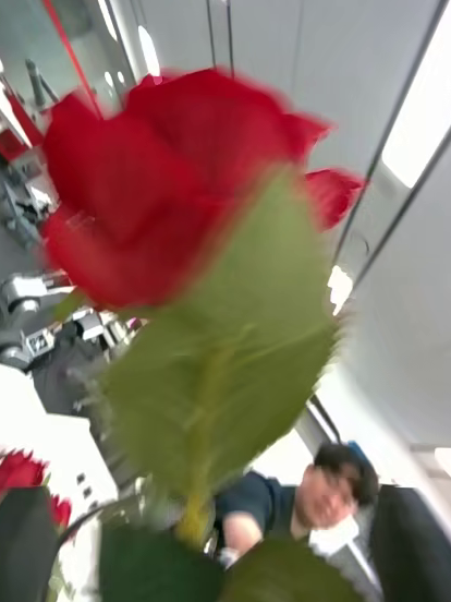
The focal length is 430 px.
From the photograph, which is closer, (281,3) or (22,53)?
(281,3)

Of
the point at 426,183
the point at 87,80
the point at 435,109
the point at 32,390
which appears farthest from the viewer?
the point at 87,80

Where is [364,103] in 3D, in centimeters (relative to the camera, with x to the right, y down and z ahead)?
(91.9, -131.3, 279.1)

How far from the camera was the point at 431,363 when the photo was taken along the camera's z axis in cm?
381.5

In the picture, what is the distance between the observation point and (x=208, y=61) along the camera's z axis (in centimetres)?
449.5

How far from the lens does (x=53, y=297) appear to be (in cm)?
197.8

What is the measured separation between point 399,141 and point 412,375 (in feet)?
8.138

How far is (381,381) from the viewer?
5.003 meters

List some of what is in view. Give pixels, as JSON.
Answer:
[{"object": "large leaf", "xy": [229, 373]}]

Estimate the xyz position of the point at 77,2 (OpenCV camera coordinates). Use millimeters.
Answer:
(-2085, -4223, 5782)

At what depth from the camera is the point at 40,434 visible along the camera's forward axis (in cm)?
61.3

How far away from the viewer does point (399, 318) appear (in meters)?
3.905

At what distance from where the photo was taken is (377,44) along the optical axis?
2.418m

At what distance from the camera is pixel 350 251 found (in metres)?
4.088

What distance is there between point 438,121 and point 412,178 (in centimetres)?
47.8

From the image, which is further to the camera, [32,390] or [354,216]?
[354,216]

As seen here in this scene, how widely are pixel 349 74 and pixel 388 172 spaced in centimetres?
70.4

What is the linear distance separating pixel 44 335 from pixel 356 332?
3.880m
